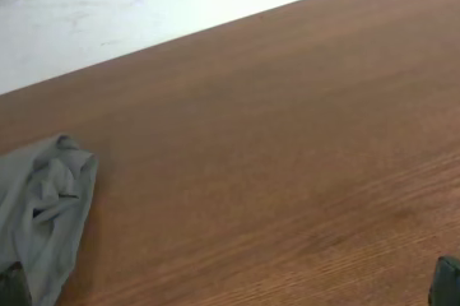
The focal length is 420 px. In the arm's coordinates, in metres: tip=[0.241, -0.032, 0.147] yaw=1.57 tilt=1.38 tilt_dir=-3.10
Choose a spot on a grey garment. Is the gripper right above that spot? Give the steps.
Grey garment: pixel (32, 184)
Going straight down, the gripper lands: below the image
Offset right in the image ≈ -0.181 m
Offset up in the image ≈ 0.176 m
Image right, in the arm's axes = (cos(yaw), sin(yaw)) = (cos(1.57), sin(1.57)) = (0.001, 1.000)
Image up, in the arm's axes = (-sin(yaw), cos(yaw)) = (-1.000, 0.001)
Move = offset right · image right + offset up · image up = -0.181 · (0.001, 1.000) + 0.176 · (-1.000, 0.001) = (-0.176, -0.181) m
New position = tip + move = (0.241, -0.032) + (-0.176, -0.181) = (0.065, -0.213) m
Distance to move = √((-0.176)² + (-0.181)²) = 0.252 m
Lined up (within 0.02 m)? 0.252 ≥ 0.02, so no
